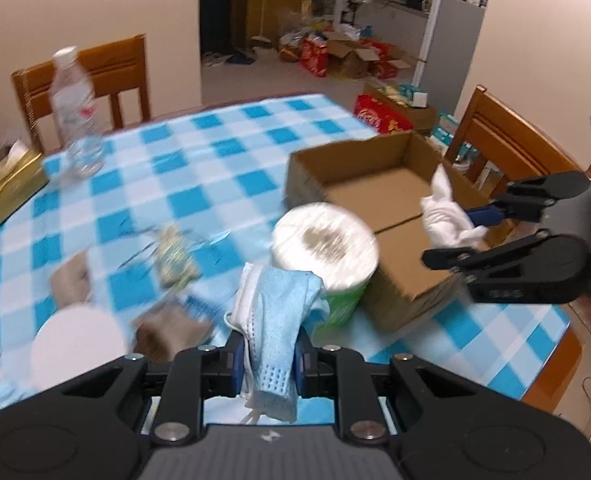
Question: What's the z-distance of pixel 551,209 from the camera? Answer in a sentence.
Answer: The depth of pixel 551,209 is 7.4 inches.

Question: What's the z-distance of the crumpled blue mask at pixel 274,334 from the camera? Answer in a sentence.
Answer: The depth of the crumpled blue mask at pixel 274,334 is 4.8 inches.

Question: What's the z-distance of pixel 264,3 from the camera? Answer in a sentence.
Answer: The depth of pixel 264,3 is 116.0 inches.

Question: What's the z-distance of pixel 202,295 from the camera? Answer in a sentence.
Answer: The depth of pixel 202,295 is 14.0 inches.

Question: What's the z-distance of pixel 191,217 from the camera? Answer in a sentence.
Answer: The depth of pixel 191,217 is 17.2 inches.

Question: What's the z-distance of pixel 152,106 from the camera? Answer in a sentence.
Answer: The depth of pixel 152,106 is 75.1 inches.

